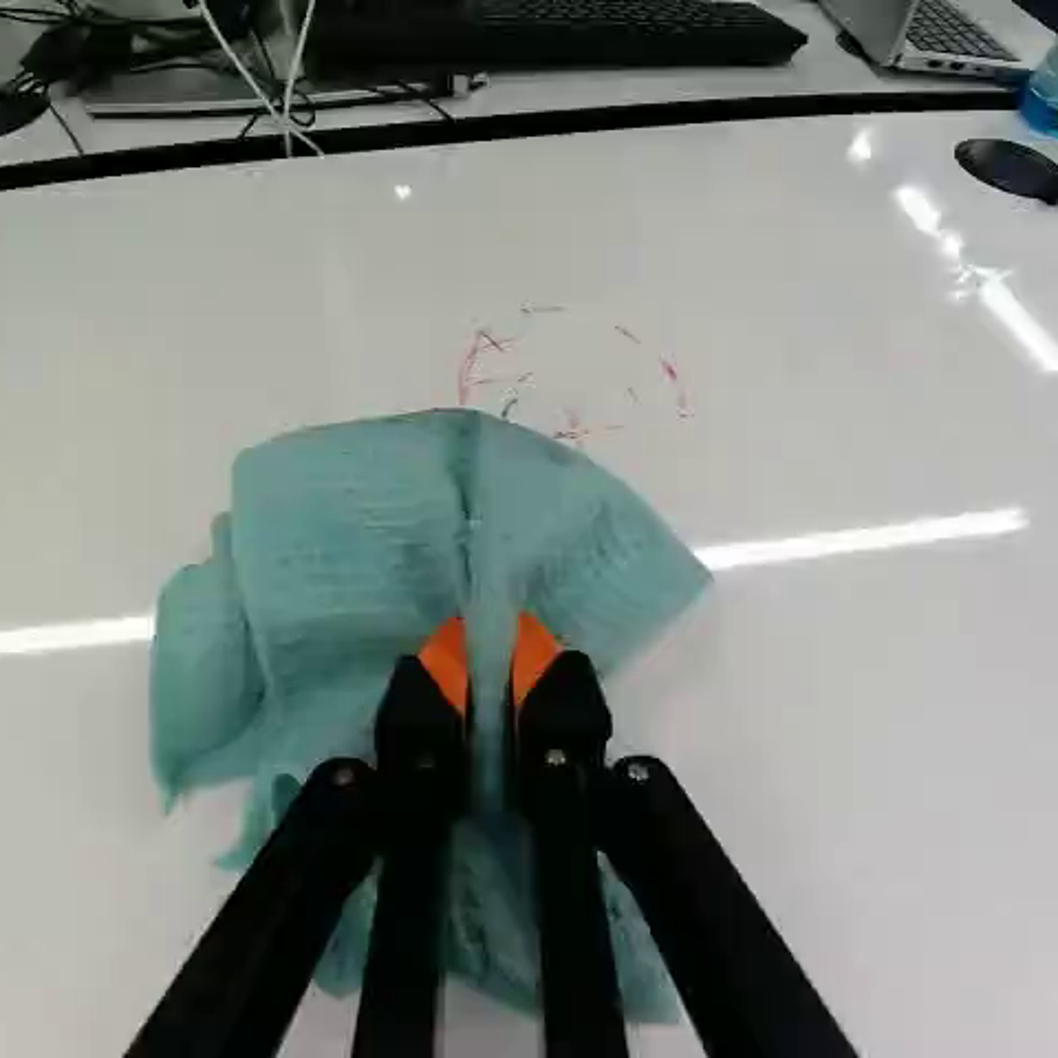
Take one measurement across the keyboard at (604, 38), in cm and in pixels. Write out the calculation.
Physical size ≈ 42.6 cm
Edge pixels: (309, 38), (805, 38)
Apparent size = 805 - 309 = 496 px
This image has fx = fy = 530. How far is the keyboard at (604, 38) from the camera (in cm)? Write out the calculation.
Depth = focal length * physical size / apparent size = 530 * 42.6 / 496 = 45.5 cm
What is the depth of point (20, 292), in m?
0.322
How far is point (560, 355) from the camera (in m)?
0.301
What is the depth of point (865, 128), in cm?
42.5
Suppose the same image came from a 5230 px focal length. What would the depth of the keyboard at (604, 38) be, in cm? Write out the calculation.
Depth = focal length * physical size / apparent size = 5230 * 42.6 / 496 = 449.2 cm
